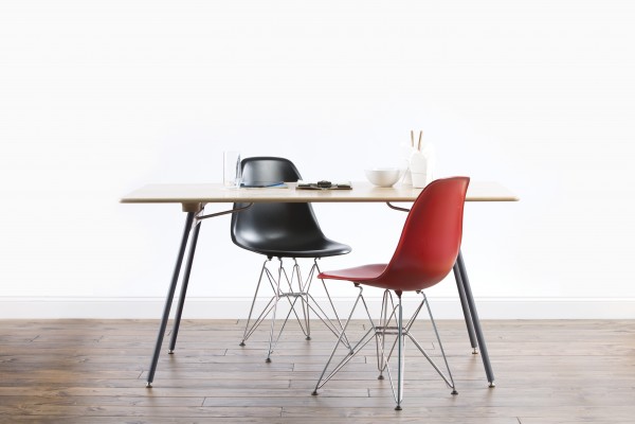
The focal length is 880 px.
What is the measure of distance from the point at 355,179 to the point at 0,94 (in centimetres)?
202

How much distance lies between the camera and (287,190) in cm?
387

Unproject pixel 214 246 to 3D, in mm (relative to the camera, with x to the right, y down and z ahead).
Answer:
(-576, 192, 4941)

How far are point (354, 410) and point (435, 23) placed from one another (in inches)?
92.4

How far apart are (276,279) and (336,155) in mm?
764

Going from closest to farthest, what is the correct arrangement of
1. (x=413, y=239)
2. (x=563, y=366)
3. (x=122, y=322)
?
1. (x=413, y=239)
2. (x=563, y=366)
3. (x=122, y=322)

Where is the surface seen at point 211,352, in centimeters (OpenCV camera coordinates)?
(-51, 67, 421)

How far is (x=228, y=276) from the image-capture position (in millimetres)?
4953

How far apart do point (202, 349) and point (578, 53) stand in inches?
101

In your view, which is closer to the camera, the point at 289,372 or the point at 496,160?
the point at 289,372

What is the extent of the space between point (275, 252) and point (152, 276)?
111 cm

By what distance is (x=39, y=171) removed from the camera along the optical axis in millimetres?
4934

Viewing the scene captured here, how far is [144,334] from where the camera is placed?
455cm

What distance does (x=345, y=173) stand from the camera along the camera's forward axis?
16.1 feet

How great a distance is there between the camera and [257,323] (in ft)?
15.2

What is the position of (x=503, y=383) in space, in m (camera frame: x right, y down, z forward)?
(0.79, 0.72, 3.74)

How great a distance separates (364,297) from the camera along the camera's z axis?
194 inches

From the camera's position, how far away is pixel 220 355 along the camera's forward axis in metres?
4.15

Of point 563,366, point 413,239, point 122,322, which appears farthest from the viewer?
point 122,322

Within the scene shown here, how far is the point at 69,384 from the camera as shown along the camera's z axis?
12.2 ft

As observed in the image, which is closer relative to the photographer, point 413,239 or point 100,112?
point 413,239

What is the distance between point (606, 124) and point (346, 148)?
4.72 feet

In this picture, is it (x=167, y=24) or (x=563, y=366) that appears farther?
(x=167, y=24)
